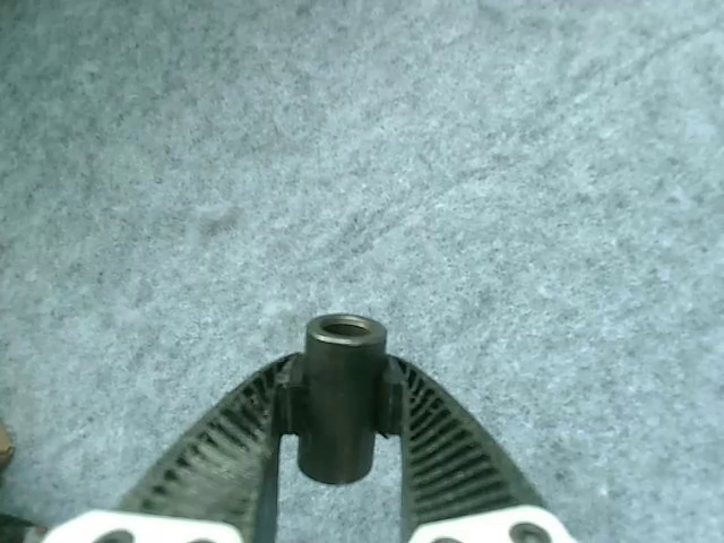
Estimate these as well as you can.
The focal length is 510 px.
[request] How far is the dark sleeve near (341, 397) from me, looking through this camera? [m] Number only.
[reply] 0.111
[request] In terms of distance from the camera, does point (134, 500) exceed point (363, 439)? Reply YES or NO.
[reply] NO
[request] What is the depth value of point (428, 422)? [m] Number only.
[reply] 0.101
[request] From point (134, 500), how far is the dark sleeve near (341, 397)? [m] Number only.
[reply] 0.045
[request] Give an estimate of the distance between point (363, 439) and point (253, 263). [m] Number only.
[reply] 0.091
[request] Based on this photo, what's the distance between point (428, 422) and point (364, 169)? [m] Number only.
[reply] 0.108
[request] What's the depth of point (364, 169) in this frame? [m] Number only.
[reply] 0.184
[request] Can you measure point (437, 183) to point (566, 86)? [m] Number only.
[reply] 0.054
